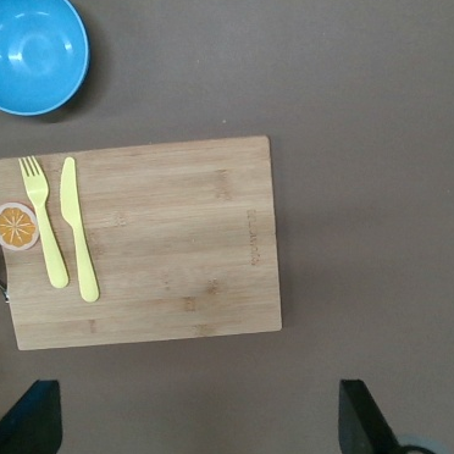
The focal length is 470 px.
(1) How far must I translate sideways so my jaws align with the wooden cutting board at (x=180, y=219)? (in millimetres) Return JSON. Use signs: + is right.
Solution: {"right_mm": -50}
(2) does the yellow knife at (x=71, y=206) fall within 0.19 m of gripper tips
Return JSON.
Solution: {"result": false}
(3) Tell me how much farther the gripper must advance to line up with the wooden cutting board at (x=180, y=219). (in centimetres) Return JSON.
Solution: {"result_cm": 39.4}
